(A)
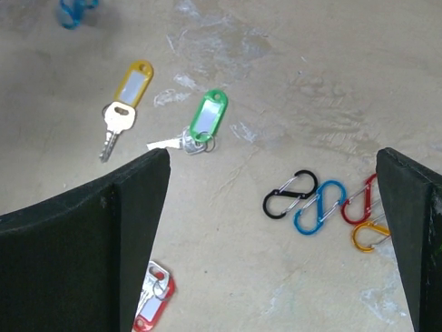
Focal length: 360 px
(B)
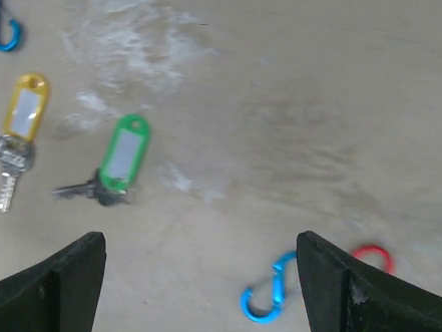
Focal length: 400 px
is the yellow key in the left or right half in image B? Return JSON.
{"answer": "left"}
